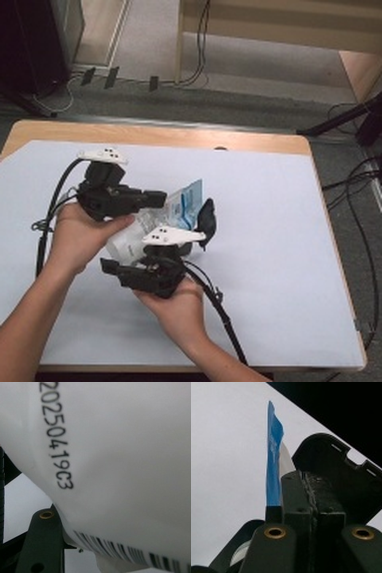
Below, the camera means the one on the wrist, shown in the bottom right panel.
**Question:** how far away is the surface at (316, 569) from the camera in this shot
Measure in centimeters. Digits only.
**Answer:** 8.8

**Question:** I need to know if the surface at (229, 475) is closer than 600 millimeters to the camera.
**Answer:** Yes

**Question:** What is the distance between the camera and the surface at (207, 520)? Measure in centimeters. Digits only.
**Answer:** 27.7

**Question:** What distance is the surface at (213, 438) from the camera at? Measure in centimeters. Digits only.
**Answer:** 36.3

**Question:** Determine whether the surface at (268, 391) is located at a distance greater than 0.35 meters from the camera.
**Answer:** Yes

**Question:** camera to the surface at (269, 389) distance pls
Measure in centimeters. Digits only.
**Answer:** 50.9

